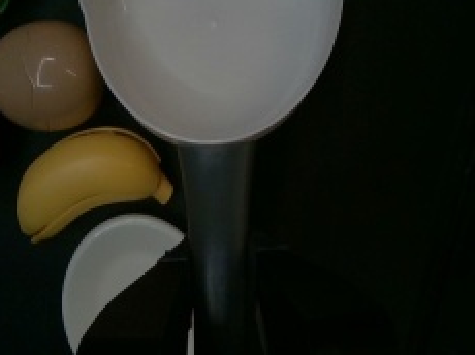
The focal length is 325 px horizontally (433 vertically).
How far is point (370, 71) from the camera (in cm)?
18.1
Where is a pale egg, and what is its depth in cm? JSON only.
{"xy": [40, 75], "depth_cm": 16.0}
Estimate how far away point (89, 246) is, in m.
0.194
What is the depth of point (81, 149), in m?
0.175
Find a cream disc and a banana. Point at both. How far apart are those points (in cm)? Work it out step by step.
Cream disc: pixel (112, 281), depth ≈ 20.3 cm
Banana: pixel (94, 182), depth ≈ 17.7 cm
Difference across the image ≈ 4.6 cm
Depth difference = 20.3 − 17.7 = 2.6 cm
Straight-line distance = √(difference across the image² + depth difference²) = √(4.6² + 2.6²) = 5.3 cm
